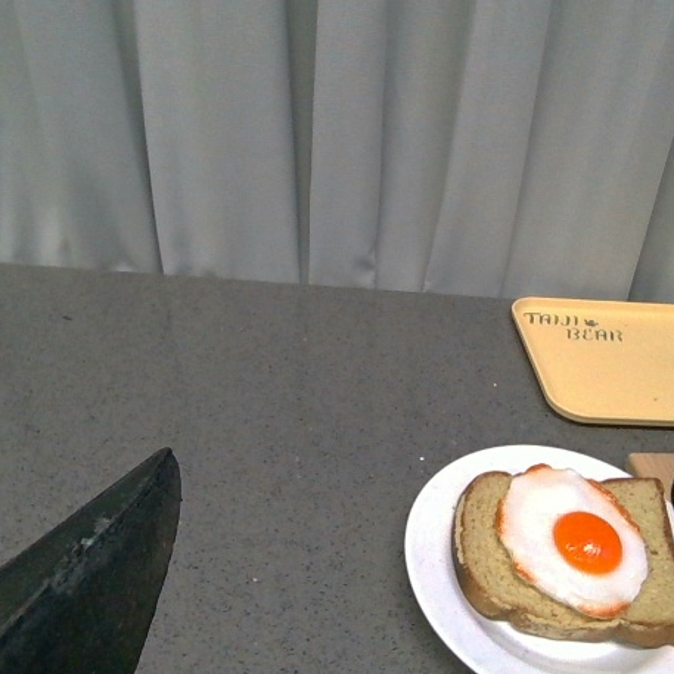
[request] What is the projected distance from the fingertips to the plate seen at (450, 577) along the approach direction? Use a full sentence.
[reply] Depth-wise, along the approach, the plate seen at (450, 577) lies in front of the fingers by 17.2 centimeters.
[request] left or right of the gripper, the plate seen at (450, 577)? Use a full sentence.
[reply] Relative to my fingers, the plate seen at (450, 577) is on my right.
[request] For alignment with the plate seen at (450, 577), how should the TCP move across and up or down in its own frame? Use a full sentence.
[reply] The alignment correction needed for the plate seen at (450, 577) in the gripper frame is 4.2 centimeters right and 23.3 centimeters down.
